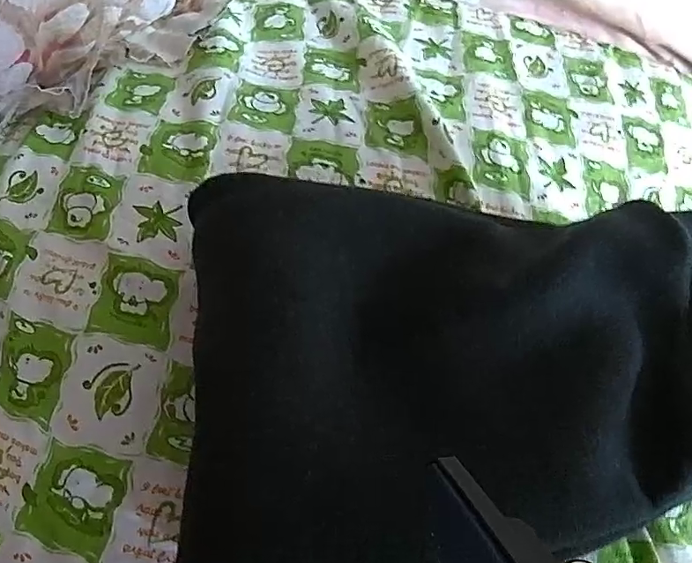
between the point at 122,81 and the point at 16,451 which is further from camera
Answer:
the point at 122,81
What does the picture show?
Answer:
A black piece of fabric lies on a green and white checked cloth with cartoon animals and leaves, with part of a dark gripper at the bottom.
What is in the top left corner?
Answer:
Pale pink, ruffled petal-like material
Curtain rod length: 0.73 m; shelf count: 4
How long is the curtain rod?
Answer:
0.73 m
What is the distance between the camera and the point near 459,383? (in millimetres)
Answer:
176 mm
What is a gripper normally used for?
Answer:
Grasping and holding objects
